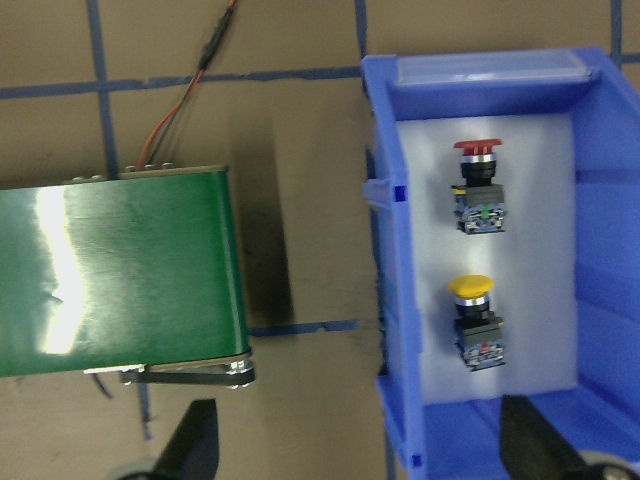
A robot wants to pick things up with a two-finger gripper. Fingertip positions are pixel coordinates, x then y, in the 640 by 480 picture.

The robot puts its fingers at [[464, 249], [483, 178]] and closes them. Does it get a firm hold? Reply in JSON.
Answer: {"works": false, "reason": "finger_hits_object"}

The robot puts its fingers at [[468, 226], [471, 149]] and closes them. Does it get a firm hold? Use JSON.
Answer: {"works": false, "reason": "too_narrow"}

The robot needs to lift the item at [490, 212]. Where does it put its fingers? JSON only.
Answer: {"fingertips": [[431, 186], [507, 189]]}

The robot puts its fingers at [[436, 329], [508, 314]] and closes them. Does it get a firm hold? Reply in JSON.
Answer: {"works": true}

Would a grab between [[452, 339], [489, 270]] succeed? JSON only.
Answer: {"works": false, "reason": "finger_hits_object"}

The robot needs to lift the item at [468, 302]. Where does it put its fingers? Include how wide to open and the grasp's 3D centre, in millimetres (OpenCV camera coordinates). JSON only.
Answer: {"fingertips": [[441, 330], [504, 315]], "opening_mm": 61, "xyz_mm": [142, 78, 439]}

